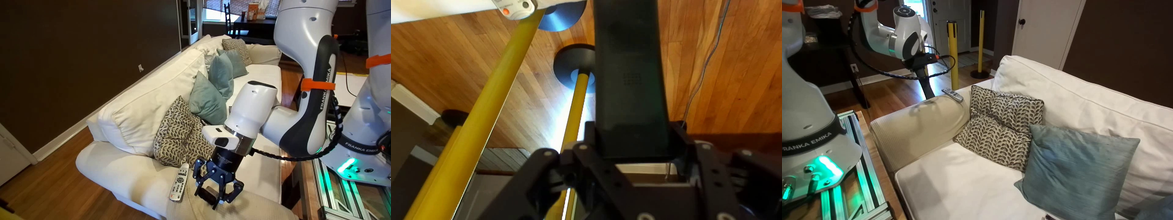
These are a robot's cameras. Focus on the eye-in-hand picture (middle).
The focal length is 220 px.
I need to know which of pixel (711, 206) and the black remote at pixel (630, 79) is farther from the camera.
The black remote at pixel (630, 79).
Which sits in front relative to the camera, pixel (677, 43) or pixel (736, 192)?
Pixel (736, 192).
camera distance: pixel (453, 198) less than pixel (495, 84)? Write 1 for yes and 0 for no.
1
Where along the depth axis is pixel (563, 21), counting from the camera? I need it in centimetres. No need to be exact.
Around 97 centimetres.
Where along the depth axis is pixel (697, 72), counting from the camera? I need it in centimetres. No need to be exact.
Around 115 centimetres.
